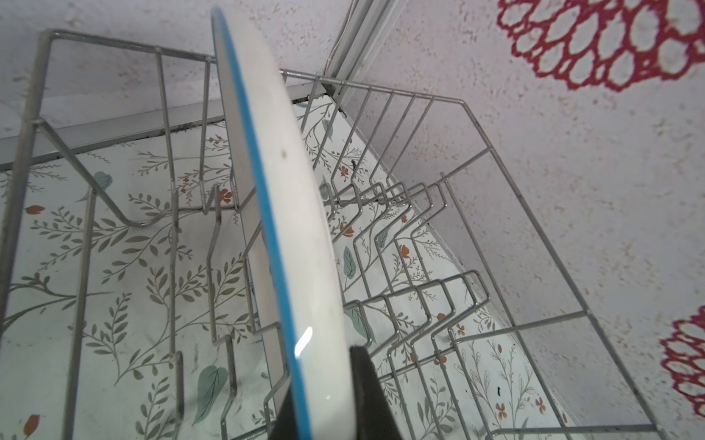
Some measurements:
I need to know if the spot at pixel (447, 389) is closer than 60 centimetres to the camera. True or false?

True.

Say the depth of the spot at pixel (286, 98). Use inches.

Approximately 2.7 inches.

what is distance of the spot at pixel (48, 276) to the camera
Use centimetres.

17.6 centimetres from the camera.

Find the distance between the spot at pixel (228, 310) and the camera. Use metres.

Its depth is about 0.220 metres.

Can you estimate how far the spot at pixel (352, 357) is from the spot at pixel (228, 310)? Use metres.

approx 0.167 metres

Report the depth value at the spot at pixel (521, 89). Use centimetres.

Its depth is about 30.9 centimetres.

